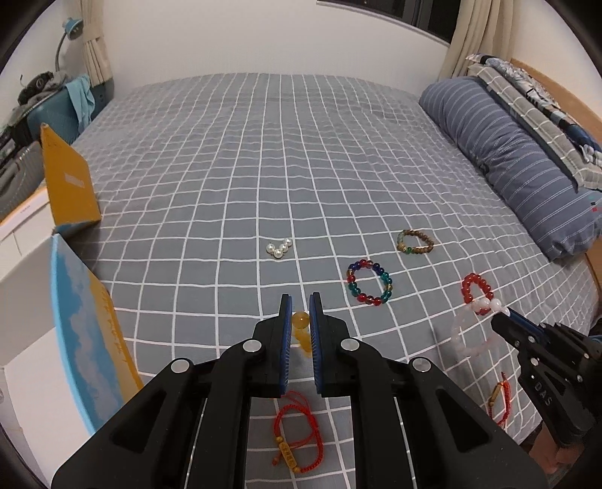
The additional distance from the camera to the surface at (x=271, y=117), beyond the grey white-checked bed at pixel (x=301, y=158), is 13.6 centimeters.
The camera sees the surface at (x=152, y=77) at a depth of 67.8 centimeters.
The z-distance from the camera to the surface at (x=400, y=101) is 78.6 centimeters.
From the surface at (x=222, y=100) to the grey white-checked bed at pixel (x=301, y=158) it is 45.0 centimeters.
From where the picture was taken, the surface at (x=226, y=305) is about 23.7 centimeters away.
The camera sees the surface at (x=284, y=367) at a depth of 7.1 centimeters.
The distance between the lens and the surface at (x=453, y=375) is 20.1 centimeters.
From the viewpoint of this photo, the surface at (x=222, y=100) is 63.9 centimeters away.
